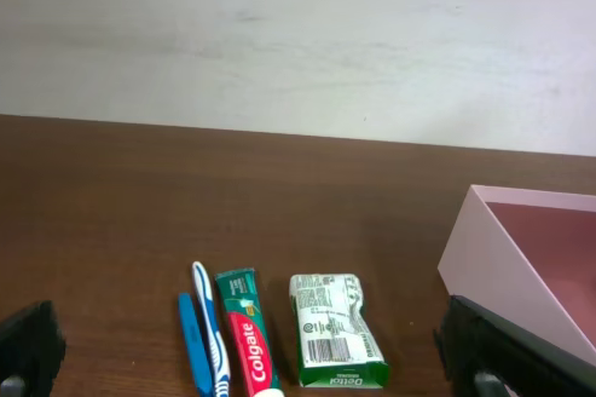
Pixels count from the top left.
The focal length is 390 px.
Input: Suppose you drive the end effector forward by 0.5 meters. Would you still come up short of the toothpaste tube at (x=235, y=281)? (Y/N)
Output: N
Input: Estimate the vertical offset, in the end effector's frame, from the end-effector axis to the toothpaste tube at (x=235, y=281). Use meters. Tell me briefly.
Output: The gripper should go 0.148 meters down.
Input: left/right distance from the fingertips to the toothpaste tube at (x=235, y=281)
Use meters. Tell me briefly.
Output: From here, 0.016 meters left.
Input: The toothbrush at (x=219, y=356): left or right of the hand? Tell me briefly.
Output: Pretty sure it's left.
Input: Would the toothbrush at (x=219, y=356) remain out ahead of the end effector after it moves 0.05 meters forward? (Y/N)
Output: Y
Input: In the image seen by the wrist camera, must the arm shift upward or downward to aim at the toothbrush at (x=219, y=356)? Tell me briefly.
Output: Shift down, then it points at the toothbrush at (x=219, y=356).
